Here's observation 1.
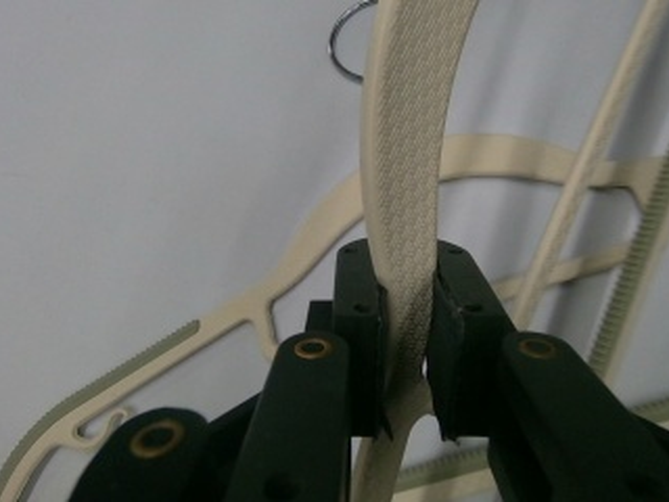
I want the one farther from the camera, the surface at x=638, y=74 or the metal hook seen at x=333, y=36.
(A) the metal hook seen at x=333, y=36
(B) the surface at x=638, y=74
A
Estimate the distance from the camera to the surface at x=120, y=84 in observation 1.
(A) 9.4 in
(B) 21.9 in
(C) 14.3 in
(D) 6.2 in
A
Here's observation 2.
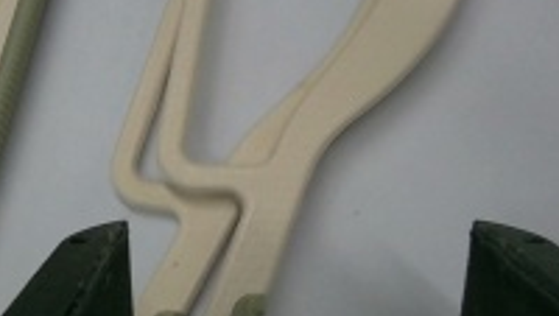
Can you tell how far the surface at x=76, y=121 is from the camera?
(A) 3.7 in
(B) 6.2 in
B
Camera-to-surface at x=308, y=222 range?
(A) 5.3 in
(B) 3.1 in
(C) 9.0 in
A
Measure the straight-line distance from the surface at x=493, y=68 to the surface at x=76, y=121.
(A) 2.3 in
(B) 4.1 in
B
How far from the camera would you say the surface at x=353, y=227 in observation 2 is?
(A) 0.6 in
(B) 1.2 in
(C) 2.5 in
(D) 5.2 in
D
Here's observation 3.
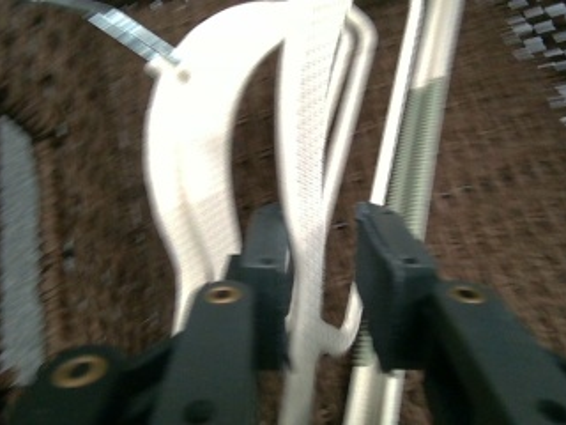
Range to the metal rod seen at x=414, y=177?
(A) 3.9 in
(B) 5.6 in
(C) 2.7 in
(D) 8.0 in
D
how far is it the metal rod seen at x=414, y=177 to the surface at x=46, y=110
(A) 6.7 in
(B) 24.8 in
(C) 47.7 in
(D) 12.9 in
A
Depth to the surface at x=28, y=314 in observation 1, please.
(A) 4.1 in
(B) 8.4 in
B
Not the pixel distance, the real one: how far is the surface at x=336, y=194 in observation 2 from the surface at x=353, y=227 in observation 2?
0.3 in.
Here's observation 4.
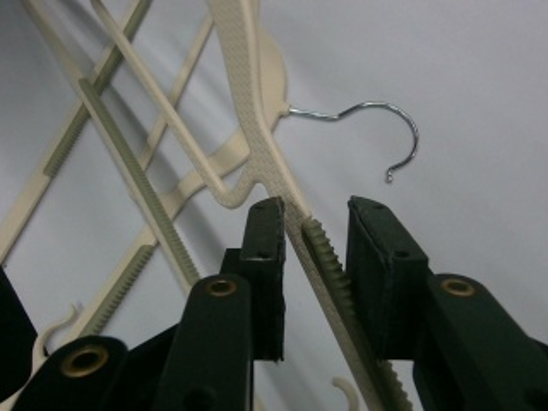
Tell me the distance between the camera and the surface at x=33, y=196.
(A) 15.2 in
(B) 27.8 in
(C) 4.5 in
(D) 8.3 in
D
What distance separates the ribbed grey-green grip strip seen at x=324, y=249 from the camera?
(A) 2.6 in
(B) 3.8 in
B
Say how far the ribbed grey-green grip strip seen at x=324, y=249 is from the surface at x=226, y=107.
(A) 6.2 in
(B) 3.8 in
A
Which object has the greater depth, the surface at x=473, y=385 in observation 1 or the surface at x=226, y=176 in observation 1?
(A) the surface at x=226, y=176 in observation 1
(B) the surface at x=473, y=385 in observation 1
A
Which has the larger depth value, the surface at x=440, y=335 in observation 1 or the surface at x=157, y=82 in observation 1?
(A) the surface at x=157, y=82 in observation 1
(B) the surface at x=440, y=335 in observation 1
A
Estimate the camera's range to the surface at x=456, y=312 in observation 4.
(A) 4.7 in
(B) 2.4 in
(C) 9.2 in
B
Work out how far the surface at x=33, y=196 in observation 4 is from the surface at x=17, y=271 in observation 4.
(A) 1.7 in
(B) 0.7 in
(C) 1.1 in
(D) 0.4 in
A
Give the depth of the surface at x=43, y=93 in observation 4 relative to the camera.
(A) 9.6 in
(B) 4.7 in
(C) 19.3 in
A
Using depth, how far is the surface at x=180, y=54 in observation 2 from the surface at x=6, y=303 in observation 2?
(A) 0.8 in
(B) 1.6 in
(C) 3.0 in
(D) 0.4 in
C
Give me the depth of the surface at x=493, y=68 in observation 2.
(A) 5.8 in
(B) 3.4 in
A
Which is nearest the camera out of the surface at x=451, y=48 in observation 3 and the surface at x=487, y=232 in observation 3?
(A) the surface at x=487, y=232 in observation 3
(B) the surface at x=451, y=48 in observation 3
A
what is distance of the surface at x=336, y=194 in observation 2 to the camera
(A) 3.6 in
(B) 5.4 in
B
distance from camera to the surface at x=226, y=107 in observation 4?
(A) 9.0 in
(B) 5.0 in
A
